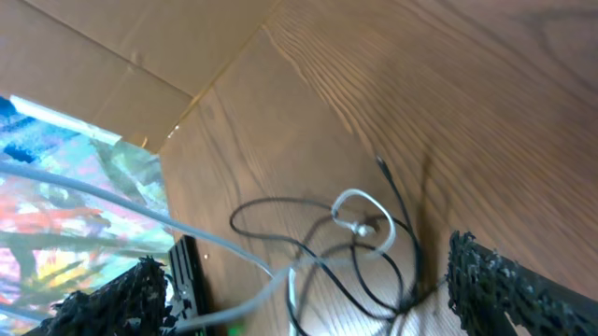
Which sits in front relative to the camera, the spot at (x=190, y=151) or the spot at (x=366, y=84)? The spot at (x=366, y=84)
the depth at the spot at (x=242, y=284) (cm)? 50.7 centimeters
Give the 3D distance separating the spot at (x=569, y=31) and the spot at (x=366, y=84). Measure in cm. 24.1 centimeters
